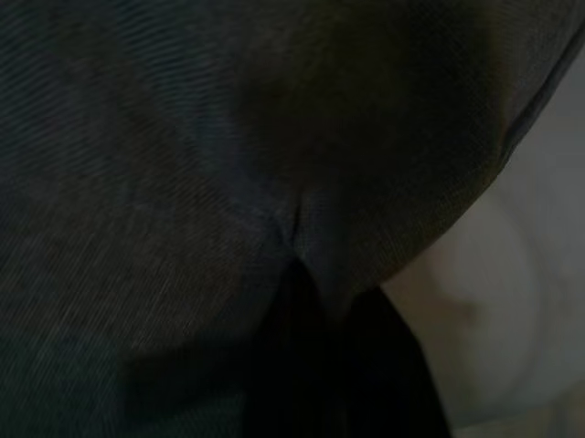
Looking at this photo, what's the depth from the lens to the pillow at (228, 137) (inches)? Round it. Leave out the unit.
3

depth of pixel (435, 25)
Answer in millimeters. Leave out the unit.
77

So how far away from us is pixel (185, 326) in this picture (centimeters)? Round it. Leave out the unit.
9

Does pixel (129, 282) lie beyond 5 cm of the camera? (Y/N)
Y

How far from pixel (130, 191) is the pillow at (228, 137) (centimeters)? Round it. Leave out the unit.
2

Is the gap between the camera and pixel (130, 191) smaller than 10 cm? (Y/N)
Y

